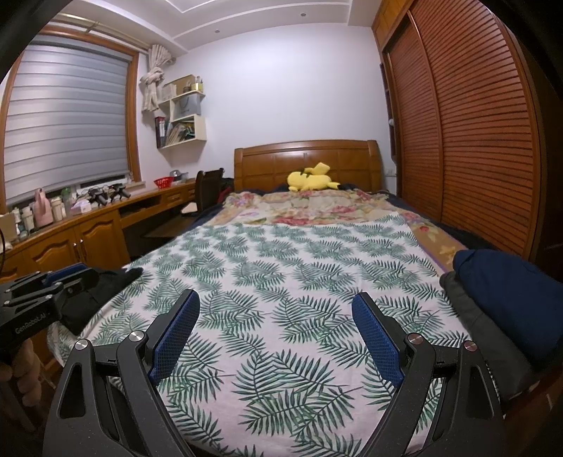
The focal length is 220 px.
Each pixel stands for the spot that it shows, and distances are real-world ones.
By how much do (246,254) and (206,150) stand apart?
1.842 metres

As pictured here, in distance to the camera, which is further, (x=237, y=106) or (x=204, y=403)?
(x=237, y=106)

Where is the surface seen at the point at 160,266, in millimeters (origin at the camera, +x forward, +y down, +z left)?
(771, 130, 456)

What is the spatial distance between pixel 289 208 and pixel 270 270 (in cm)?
93.4

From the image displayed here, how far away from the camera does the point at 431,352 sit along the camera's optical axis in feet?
0.200

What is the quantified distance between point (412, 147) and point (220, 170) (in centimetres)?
160.7

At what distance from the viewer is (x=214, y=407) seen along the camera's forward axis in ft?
0.790

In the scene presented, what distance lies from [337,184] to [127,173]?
6.578 ft

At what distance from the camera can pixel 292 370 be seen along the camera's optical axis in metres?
0.311

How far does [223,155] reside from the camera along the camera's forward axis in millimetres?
2227

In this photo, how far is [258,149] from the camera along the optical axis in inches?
82.87

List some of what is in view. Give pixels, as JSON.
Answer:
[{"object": "folded navy garment", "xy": [510, 291]}]

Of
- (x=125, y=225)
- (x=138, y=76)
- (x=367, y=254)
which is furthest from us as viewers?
(x=138, y=76)

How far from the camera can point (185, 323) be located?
9.8cm

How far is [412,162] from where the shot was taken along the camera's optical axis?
1330 mm

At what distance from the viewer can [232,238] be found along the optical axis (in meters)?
0.997

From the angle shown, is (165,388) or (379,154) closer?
(165,388)

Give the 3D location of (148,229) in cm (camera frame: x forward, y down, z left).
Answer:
(160.1, -3.3, 106.6)
